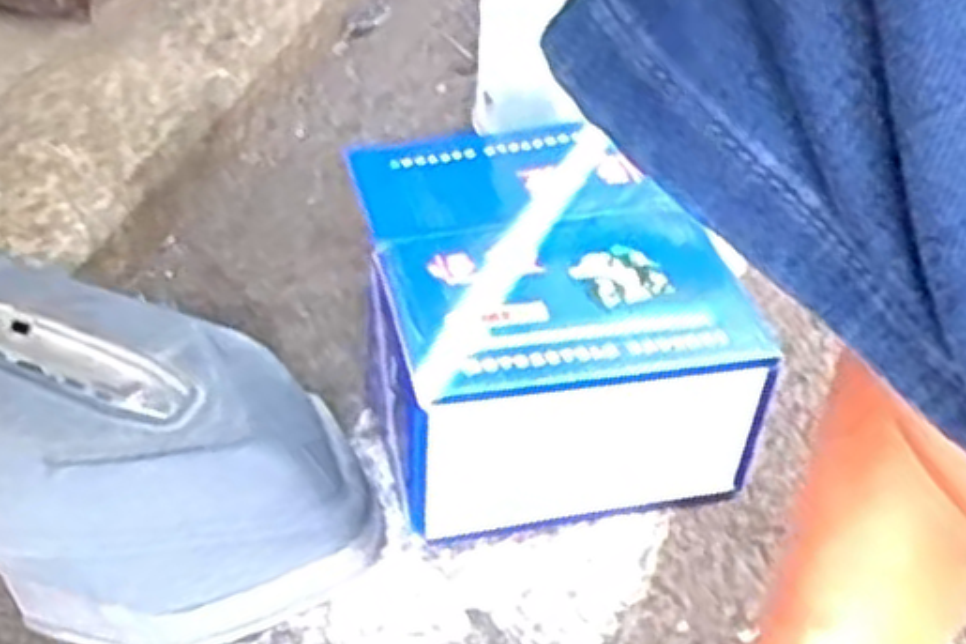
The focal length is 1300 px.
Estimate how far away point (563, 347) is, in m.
0.569
